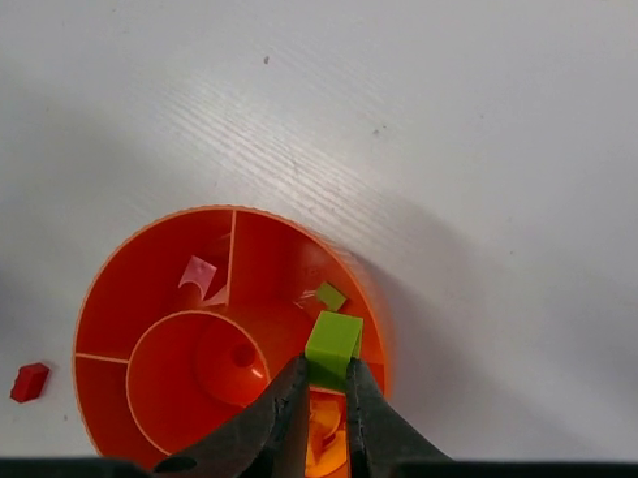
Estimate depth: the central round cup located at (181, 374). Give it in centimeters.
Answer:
Approx. 24.0cm
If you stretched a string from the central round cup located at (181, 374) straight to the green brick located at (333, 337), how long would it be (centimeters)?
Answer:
Approx. 12.1cm
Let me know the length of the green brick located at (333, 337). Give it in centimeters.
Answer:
Approx. 2.2cm
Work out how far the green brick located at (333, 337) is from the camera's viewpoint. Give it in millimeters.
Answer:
Approx. 146mm
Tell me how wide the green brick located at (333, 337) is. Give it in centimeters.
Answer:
Approx. 1.5cm
